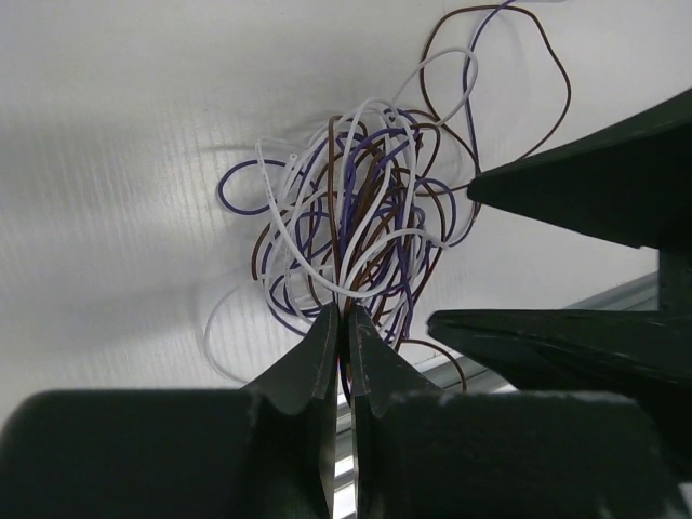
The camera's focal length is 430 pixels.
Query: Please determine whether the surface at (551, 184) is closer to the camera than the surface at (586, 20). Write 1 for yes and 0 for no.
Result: 1
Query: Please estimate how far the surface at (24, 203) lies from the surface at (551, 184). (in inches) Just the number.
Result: 7.9
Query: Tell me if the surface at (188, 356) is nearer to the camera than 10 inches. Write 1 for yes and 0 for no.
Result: 1
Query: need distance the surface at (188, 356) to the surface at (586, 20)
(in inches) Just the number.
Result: 12.9
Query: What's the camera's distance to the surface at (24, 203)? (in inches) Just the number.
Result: 6.4
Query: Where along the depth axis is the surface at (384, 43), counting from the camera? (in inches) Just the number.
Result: 8.5
